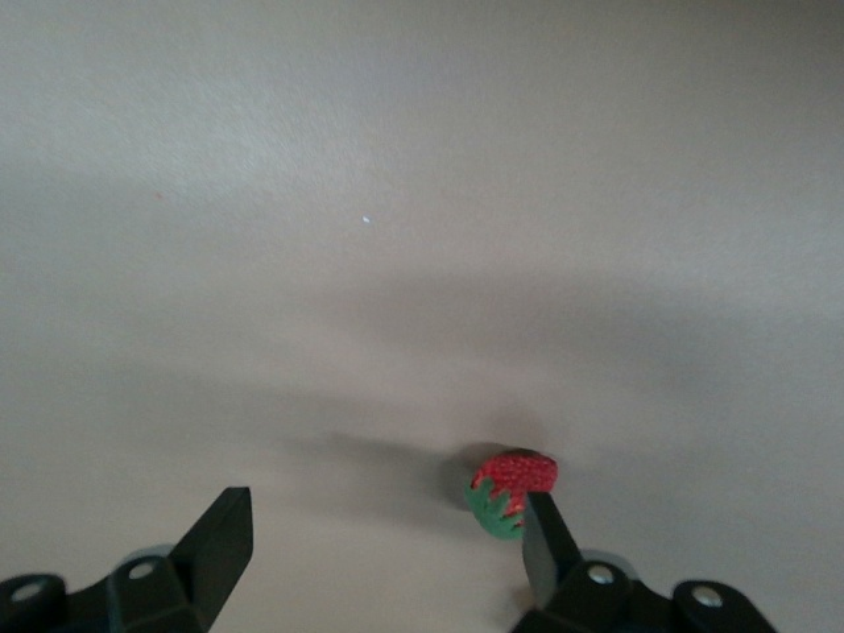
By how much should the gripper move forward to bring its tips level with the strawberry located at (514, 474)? 37 millimetres
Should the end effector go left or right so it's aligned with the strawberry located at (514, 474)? right
